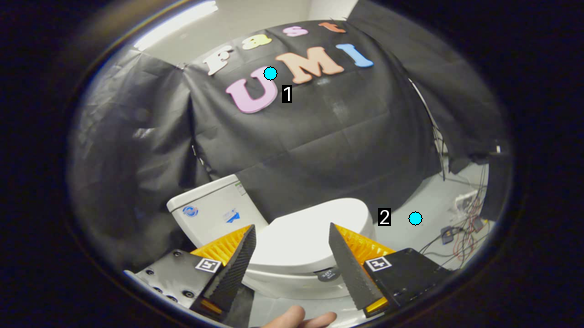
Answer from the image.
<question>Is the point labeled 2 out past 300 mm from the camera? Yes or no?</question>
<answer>yes</answer>
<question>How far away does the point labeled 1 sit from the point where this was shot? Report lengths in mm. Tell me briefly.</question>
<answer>I'd say 690 mm.</answer>
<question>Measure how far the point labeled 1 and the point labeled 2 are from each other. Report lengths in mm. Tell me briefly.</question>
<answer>Straight line: 1236 mm.</answer>
